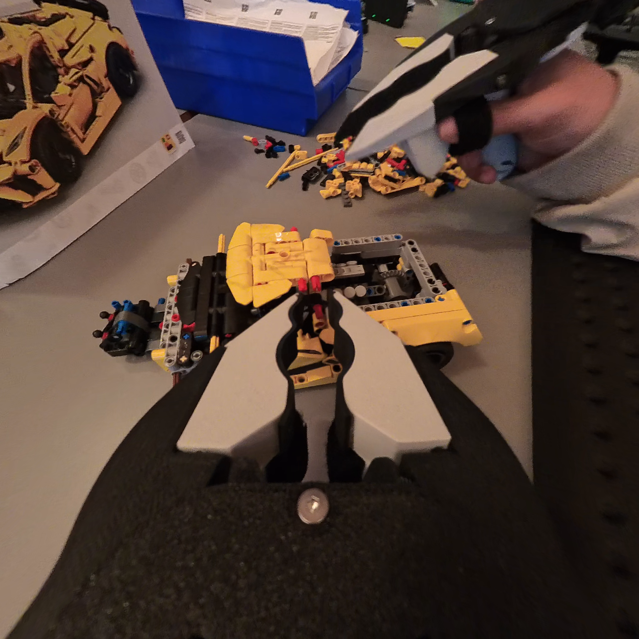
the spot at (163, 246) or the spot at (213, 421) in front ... The spot at (213, 421)
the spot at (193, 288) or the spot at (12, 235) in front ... The spot at (193, 288)
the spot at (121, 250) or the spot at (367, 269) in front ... The spot at (367, 269)
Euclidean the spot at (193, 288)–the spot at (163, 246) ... 11.5cm
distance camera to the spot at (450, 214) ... 29.5cm
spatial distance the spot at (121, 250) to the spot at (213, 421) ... 26.4cm
